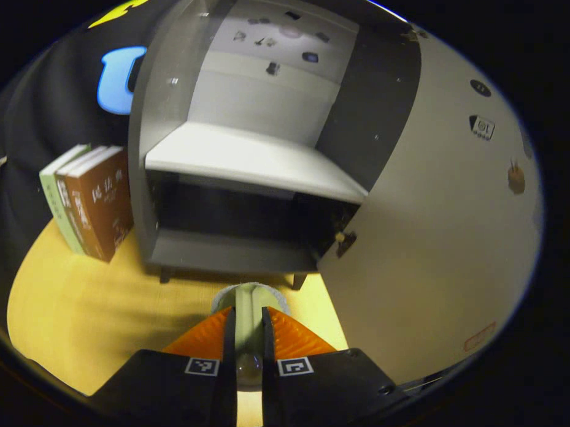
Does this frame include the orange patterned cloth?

no

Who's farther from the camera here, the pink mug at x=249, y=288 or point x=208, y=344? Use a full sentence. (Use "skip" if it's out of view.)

skip

